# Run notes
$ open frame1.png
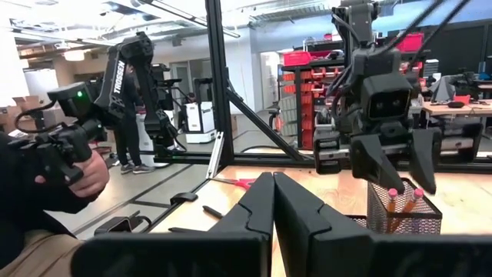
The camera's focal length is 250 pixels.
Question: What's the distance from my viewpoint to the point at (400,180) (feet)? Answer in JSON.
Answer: {"estimate_ft": 0.8}

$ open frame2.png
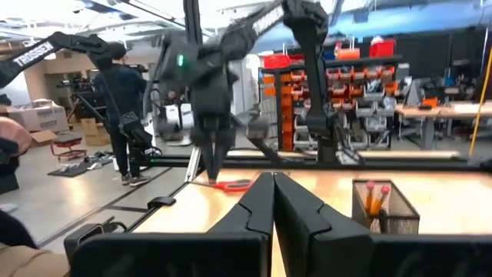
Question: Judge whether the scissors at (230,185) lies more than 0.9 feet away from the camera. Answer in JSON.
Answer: {"estimate": true}

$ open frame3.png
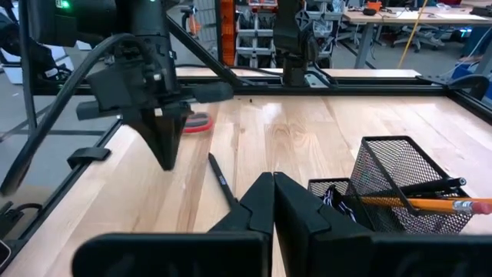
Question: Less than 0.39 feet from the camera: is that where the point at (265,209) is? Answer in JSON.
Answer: {"estimate": true}

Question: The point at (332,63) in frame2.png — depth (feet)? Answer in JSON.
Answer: {"estimate_ft": 7.0}

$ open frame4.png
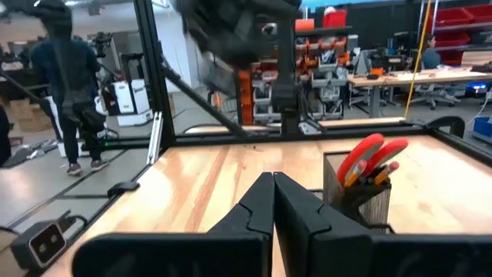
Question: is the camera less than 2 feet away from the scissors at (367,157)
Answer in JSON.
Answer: {"estimate": true}

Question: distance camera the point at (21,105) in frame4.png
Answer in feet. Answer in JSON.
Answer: {"estimate_ft": 12.1}

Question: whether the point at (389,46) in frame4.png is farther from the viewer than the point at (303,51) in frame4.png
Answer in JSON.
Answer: {"estimate": true}

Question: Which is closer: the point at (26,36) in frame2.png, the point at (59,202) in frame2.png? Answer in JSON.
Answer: {"estimate": "point at (59,202) in frame2.png"}

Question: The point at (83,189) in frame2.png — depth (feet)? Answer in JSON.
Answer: {"estimate_ft": 9.4}

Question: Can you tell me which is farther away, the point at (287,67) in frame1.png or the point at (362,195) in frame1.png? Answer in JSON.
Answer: {"estimate": "point at (287,67) in frame1.png"}

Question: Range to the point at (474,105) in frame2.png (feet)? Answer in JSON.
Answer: {"estimate_ft": 6.7}

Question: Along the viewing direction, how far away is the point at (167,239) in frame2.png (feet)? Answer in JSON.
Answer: {"estimate_ft": 0.1}

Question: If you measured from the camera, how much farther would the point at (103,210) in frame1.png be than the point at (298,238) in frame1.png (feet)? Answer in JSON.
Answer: {"estimate_ft": 7.6}

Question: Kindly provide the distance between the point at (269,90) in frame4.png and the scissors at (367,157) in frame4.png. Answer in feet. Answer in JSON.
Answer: {"estimate_ft": 6.8}

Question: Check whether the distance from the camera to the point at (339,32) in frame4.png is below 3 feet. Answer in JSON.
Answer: {"estimate": false}

